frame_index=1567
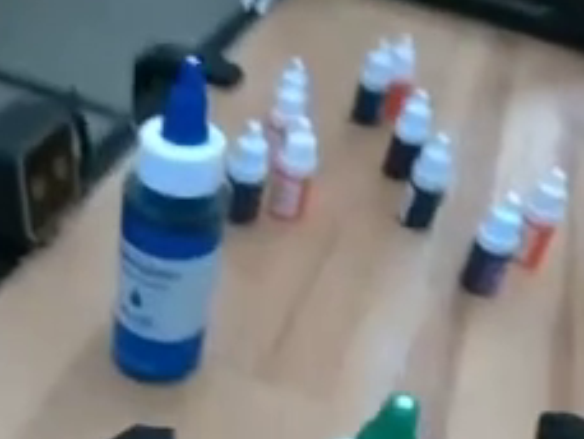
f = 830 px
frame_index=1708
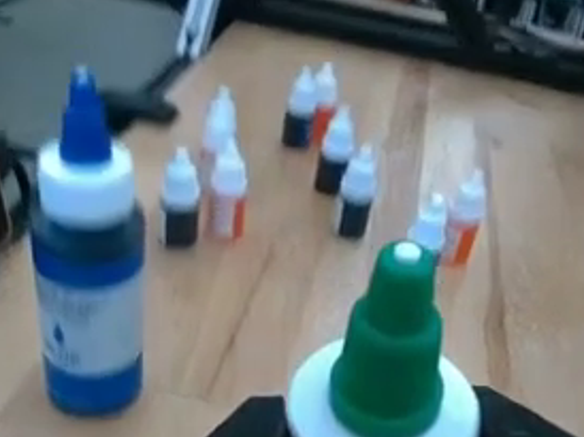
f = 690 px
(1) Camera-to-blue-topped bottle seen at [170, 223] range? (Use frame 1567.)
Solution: The camera sees the blue-topped bottle seen at [170, 223] at a depth of 26.3 cm.
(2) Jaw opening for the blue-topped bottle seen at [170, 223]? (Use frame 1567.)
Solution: The blue-topped bottle seen at [170, 223] has a width of 3.3 cm.
